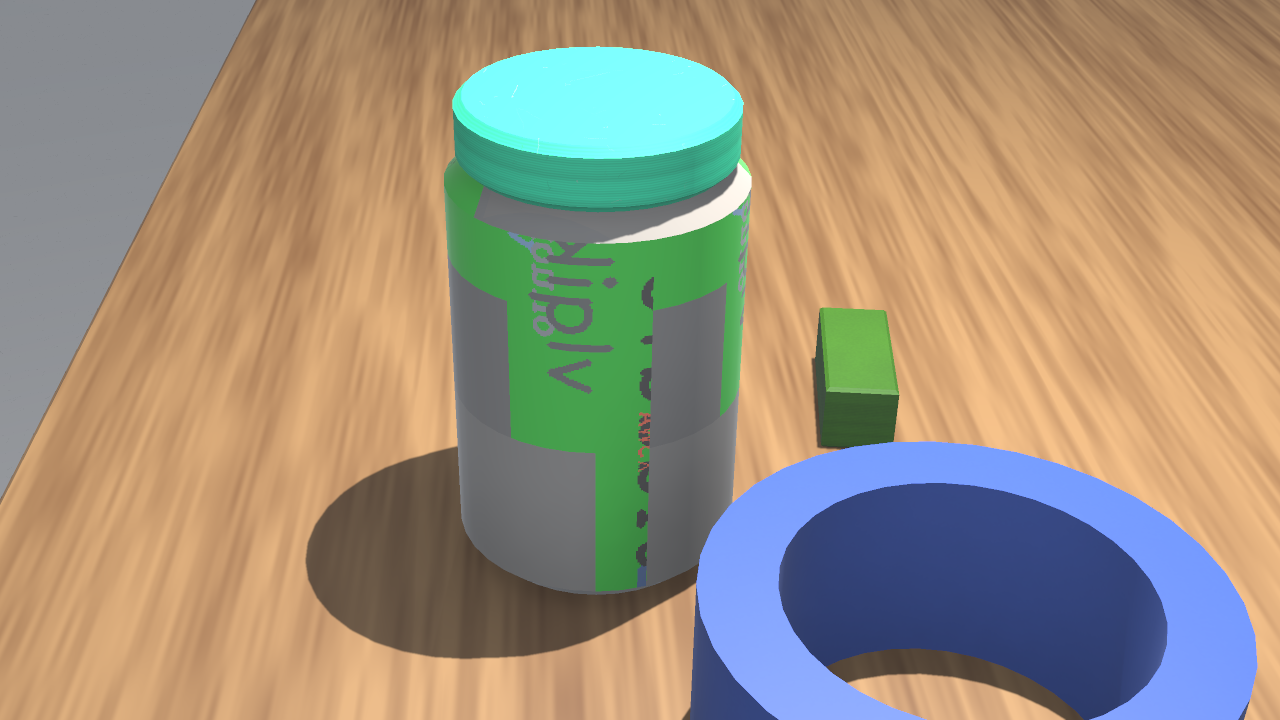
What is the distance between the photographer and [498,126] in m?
0.320

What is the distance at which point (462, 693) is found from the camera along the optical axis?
343 mm

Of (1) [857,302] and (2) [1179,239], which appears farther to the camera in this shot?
(2) [1179,239]

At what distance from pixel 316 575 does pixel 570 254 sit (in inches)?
4.60

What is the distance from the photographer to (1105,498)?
0.330 meters

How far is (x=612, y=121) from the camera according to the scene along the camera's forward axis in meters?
0.323

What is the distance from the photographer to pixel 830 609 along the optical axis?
34.4cm

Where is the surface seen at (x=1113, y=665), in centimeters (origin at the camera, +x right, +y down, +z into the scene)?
(10.2, 6.6, 32.5)

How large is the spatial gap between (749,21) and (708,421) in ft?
1.453

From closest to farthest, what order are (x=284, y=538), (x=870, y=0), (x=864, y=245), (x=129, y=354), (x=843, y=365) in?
1. (x=284, y=538)
2. (x=843, y=365)
3. (x=129, y=354)
4. (x=864, y=245)
5. (x=870, y=0)

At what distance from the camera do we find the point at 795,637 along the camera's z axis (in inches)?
11.40

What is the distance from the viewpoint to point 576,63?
1.160ft

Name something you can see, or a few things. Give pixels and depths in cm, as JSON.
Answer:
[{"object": "jar", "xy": [596, 312], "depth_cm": 32.6}]

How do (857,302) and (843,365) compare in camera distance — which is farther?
(857,302)

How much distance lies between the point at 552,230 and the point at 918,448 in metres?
0.098

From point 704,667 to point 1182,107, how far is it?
465 millimetres

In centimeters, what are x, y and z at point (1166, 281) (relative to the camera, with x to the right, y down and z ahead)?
(18.2, -2.7, 52.3)

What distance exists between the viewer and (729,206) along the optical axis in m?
0.332
